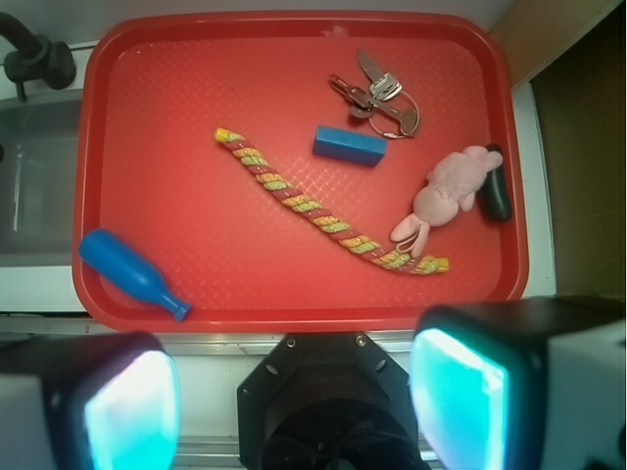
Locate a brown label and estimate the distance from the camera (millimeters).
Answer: I can't answer that: there isn't a brown label in the photo.
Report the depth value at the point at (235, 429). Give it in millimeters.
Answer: about 284mm
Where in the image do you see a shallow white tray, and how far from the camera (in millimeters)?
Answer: I can't answer that: there isn't a shallow white tray in the photo.
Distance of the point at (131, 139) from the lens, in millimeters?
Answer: about 305mm
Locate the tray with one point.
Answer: (295, 295)
